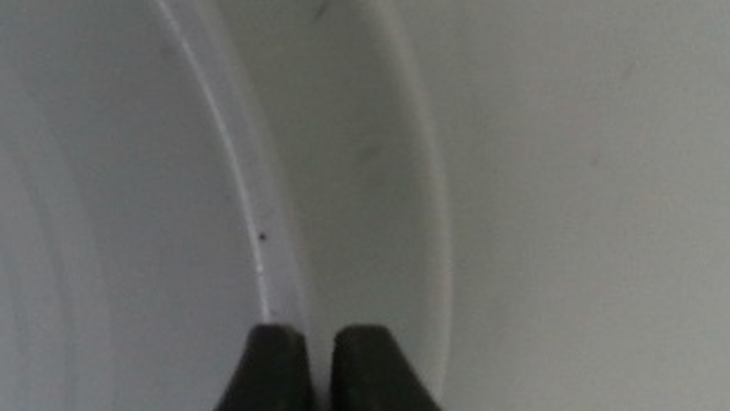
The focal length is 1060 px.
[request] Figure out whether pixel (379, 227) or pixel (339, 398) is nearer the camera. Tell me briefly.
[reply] Pixel (339, 398) is nearer.
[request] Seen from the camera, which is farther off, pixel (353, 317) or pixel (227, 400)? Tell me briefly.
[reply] The more distant is pixel (353, 317).
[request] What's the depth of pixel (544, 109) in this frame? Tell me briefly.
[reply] It's about 6.9 inches away.
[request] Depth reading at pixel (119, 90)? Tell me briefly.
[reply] About 5.4 inches from the camera.
